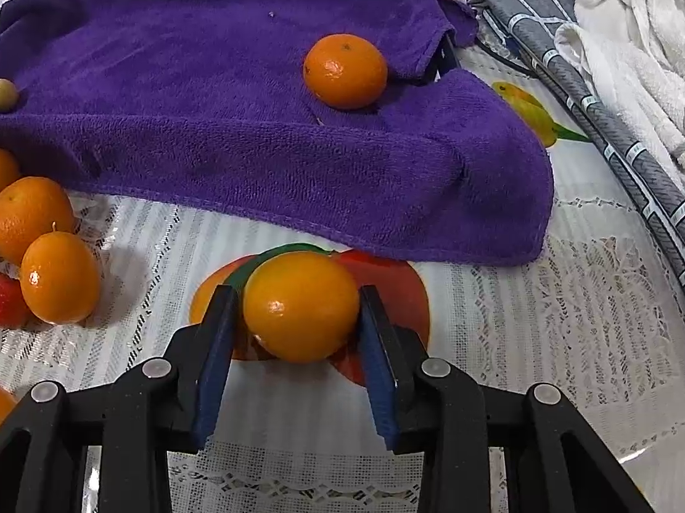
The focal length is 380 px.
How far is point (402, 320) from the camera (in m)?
0.121
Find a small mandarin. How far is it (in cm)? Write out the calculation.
Position in the image: (344, 71)
Edges: (312, 47), (379, 97)
Span in the image = sqrt((379 - 312)^2 + (97 - 47)^2) = 84 px
Physical span ≈ 4.0 cm
Depth = focal length * physical span / span in the image = 380 * 4.0 / 84 = 18.1 cm
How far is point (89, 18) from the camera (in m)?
0.282
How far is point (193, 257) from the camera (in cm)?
13.9
